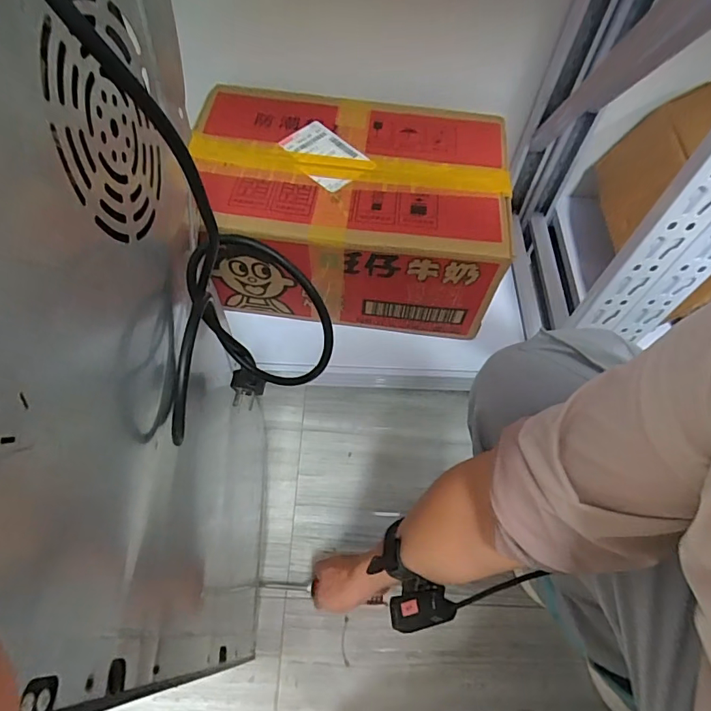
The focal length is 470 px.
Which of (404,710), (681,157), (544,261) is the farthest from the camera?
(544,261)

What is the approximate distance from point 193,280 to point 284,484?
53.8 centimetres

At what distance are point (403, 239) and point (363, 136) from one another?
216 millimetres

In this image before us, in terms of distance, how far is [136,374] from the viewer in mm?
530

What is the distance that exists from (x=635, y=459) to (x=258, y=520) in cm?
58.1

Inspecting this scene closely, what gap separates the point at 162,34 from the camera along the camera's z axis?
0.250 m

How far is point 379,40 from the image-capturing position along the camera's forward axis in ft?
2.588

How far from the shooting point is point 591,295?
554 millimetres

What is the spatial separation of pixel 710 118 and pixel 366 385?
2.119 ft

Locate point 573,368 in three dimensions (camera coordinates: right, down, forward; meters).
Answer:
(0.194, 0.012, 0.420)

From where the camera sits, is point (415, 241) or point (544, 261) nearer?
point (415, 241)

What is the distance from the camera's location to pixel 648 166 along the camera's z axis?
2.432 feet

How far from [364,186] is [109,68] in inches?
20.02

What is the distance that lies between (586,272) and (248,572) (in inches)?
36.26

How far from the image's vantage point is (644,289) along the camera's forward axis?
526 millimetres

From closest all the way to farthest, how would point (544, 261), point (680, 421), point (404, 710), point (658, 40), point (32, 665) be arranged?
point (680, 421)
point (32, 665)
point (658, 40)
point (404, 710)
point (544, 261)

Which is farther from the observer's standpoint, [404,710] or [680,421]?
[404,710]

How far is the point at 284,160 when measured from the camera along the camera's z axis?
671 mm

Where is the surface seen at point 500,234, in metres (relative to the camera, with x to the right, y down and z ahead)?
(0.182, -0.152, 0.590)

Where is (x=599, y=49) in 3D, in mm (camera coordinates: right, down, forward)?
(335, -420, 645)

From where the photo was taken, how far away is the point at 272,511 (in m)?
0.746

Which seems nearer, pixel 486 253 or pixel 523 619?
pixel 486 253

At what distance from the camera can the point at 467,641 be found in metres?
0.667
